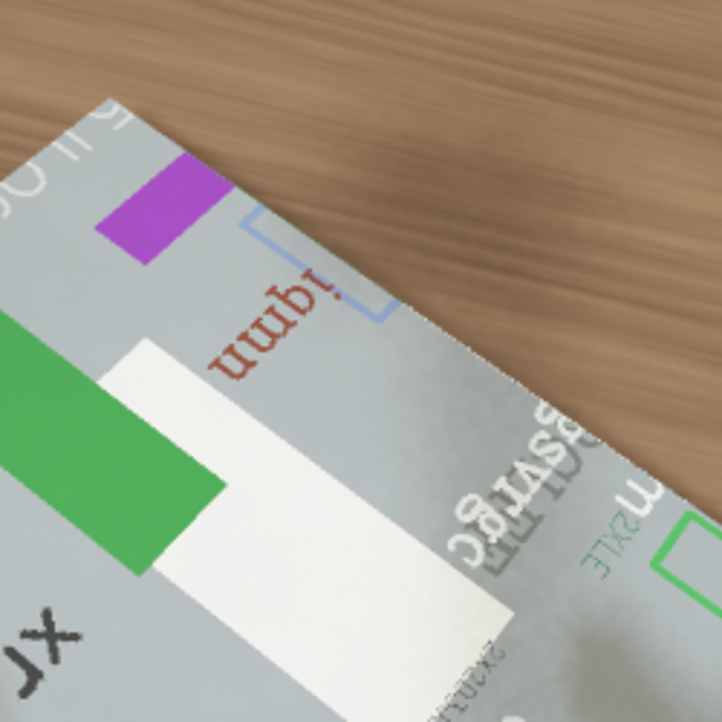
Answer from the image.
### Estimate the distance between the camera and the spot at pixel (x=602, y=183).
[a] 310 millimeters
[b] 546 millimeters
a

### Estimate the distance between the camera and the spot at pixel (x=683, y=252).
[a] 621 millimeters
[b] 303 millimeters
b

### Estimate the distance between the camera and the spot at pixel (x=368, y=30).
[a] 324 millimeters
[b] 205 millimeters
a

